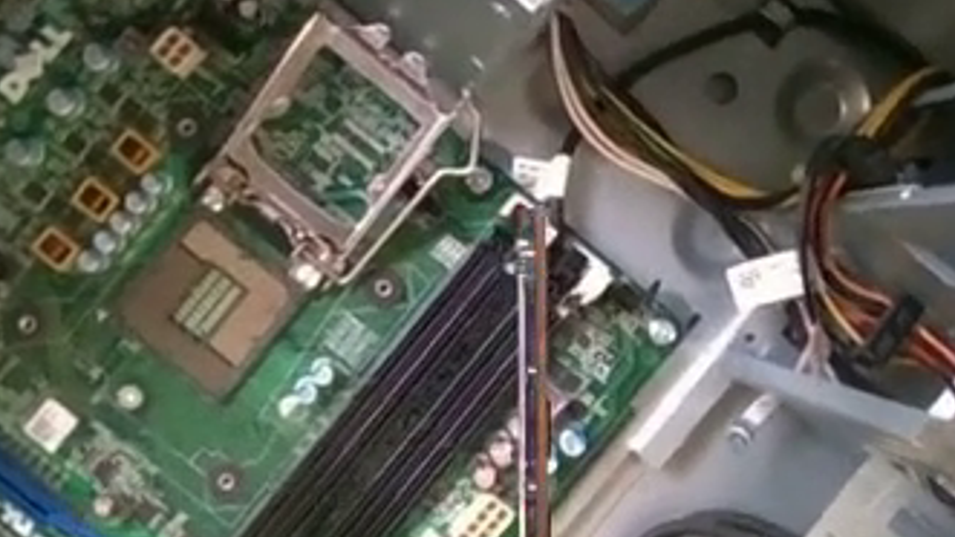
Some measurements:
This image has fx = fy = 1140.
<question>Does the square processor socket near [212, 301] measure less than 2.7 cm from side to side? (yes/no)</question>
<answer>No</answer>
